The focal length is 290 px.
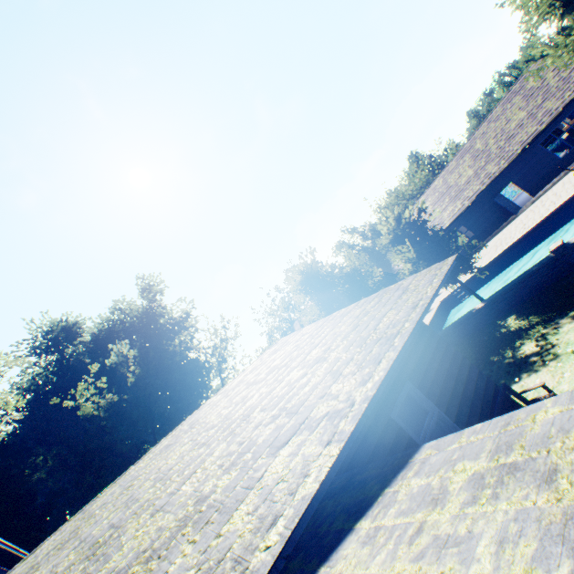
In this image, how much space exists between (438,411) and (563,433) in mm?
4840

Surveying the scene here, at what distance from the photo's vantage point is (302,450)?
10.9ft

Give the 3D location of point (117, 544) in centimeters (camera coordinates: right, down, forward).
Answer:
(-237, 360, 409)

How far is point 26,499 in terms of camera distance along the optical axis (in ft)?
91.4

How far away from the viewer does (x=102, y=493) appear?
7.27 m

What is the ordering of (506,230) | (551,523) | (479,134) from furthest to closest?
(479,134) → (506,230) → (551,523)

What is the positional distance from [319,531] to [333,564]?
757mm

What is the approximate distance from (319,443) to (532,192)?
1229 inches

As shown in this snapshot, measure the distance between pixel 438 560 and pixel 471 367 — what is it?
22.6 feet

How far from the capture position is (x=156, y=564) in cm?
306

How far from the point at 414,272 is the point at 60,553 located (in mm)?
13552

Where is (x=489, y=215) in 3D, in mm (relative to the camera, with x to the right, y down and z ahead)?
(18928, -6637, 27160)

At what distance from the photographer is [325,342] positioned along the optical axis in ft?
23.3

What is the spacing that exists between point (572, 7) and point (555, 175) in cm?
2085

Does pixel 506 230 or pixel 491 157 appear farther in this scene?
pixel 491 157

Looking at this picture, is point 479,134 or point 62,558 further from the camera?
point 479,134

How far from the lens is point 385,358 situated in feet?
13.6

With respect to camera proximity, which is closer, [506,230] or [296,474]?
[296,474]

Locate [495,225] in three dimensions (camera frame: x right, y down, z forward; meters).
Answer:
(19.54, -5.70, 27.17)

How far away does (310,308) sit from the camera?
1790cm

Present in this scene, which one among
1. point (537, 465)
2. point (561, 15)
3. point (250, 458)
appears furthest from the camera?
point (561, 15)

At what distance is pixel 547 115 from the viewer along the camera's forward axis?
2255 cm

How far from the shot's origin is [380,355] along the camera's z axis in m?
4.36
